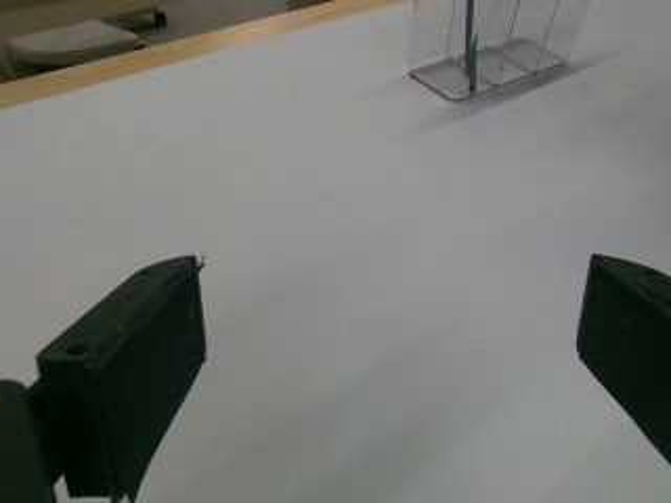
Query: Measure how far the holder located at <493, 49> and point <11, 346> are from each other. Use a full sentence.
Result: Point <11, 346> lies at a distance from the holder located at <493, 49> of about 33.2 centimeters.
Query: Which is closer to where the photo was taken from, point <19, 86> or point <558, 86>? Use a full sentence.
Result: Looking at point <19, 86> and point <558, 86>, what sits nearer the lens is point <558, 86>.
Query: Give me the direct distance from point <19, 86> to point <558, 86>. Use a full sentence.
Result: As the crow flies, point <19, 86> to point <558, 86> is 45.6 centimeters.
Query: The holder located at <493, 49>: more than 14 centimeters from the lens or not?
Result: yes
Query: What depth does the camera see point <11, 346> at? Use a full sentence.
Result: From the look of it, point <11, 346> is 20.0 centimeters from the camera.
Query: How far is point <93, 330> from me, looking through this camera? Use a full sentence.
Result: Point <93, 330> sits 6.9 centimeters from the camera.
Query: Tell me which of point <208, 239> and point <235, 313> sits nearer to the lens. Use a full sentence.
Result: Of point <208, 239> and point <235, 313>, nearest the camera position is point <235, 313>.
Query: Tell me the distance between point <235, 313> and point <208, 239>. Use a full sentence.
Result: The estimated distance from point <208, 239> to point <235, 313> is 5.2 centimeters.
